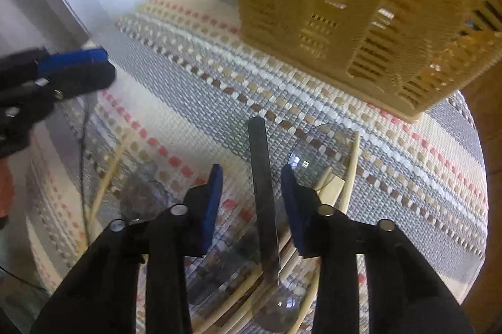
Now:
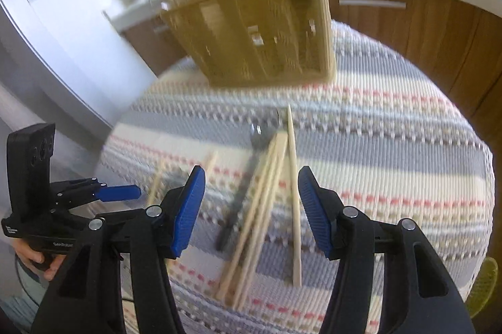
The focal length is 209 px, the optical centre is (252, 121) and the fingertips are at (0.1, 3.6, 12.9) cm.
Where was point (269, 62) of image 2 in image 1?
[367, 62]
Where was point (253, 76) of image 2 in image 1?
[324, 59]
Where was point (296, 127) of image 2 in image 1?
[358, 174]
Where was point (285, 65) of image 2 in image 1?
[384, 78]
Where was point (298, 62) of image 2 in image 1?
[401, 85]
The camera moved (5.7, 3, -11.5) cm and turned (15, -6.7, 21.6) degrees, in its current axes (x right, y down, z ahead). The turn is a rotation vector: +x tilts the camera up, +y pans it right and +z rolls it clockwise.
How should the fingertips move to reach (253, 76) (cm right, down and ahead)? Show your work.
Same point in image 1: (324, 59)
Lens distortion: small
Without the rotation = (324, 59) rotated by (-15, 6.7, -21.6) degrees = (329, 87)
Parallax in x = 329 - 253 = 76 px
Pixels from centre = 329 - 252 = 77 px
Depth = (focal length × move right - pixels from centre × move ahead) / parallax = (209 × 5.7 - 77 × (-11.5)) / 76 = (1191.3 - (-885.5)) / 76 = 2076.8 / 76 = 27.3 cm
Right of the camera = (x - centre x) × depth / focal length = (253 - 252) × 27.3 / 209 = 0.1 cm
Down from the camera = (y - centre y) × depth / focal length = (76 - 121) × 27.3 / 209 = -5.9 cm
From the fingertips = (right, down, depth) - fingertips = (0.1, -5.9, 27.3) - (0.1, 3.6, 12.9) = (0.0, -9.5, 14.4) cm
Between the fingers? no
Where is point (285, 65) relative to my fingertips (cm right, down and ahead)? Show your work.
Same point in image 1: (384, 78)
Lens distortion: too large to triangulate
Depth by eye ≈ 23.5 cm
Right of the camera ≈ 3.8 cm
Down from the camera ≈ -6.6 cm
From the fingertips = (right, down, depth) - fingertips = (3.8, -6.6, 23.5) - (0.1, 3.6, 12.9) = (3.7, -10.2, 10.6) cm
Between the fingers? no
